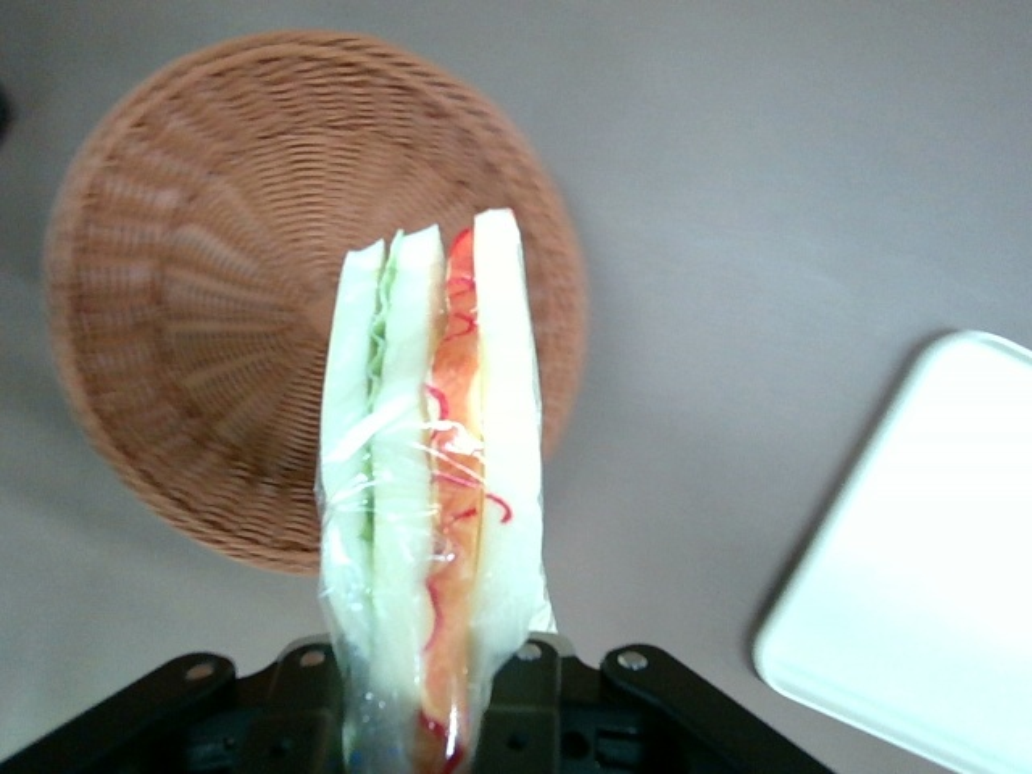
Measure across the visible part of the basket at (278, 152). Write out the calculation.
Actual span ≈ 28.8 cm
Opposite edges: (73, 404), (540, 165)
Span in the image = sqrt((540 - 73)^2 + (404 - 165)^2) = 525 px
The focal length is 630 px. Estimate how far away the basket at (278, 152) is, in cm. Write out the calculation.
Depth = focal length * actual span / span in the image = 630 * 28.8 / 525 = 34.6 cm
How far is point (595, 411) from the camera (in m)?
0.398
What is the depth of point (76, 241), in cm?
33.5
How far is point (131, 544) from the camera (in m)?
0.424
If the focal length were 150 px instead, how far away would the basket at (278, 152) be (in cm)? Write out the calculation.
Depth = focal length * actual span / span in the image = 150 * 28.8 / 525 = 8.2 cm
